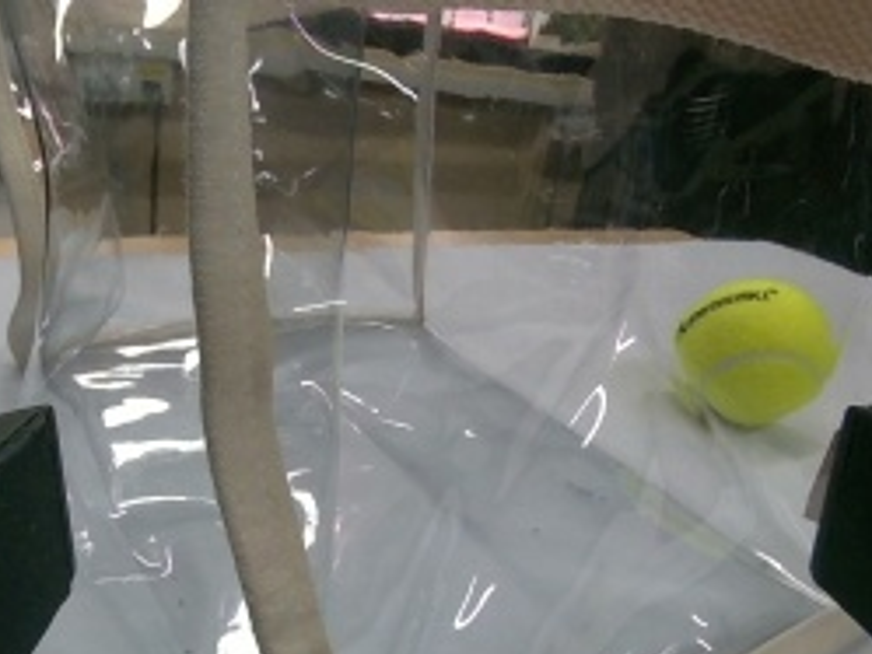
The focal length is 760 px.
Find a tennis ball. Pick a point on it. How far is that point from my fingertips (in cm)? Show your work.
Where the fingertips would meet: at (428, 433), depth ≈ 11.2 cm
Tennis ball: at (754, 340), depth ≈ 33.3 cm
Ahead = object depth - fingertip depth = 33.3 - 11.2 = 22.1 cm
Right of the fingertips ≈ 16.3 cm
Down from the fingertips ≈ -3.7 cm
Distance = √(ahead² + right² + down²) = √(22.1² + 16.3² + (-3.7)²) = 27.7 cm
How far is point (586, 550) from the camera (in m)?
0.253
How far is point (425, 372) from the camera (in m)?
0.359
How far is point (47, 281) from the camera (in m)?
0.267
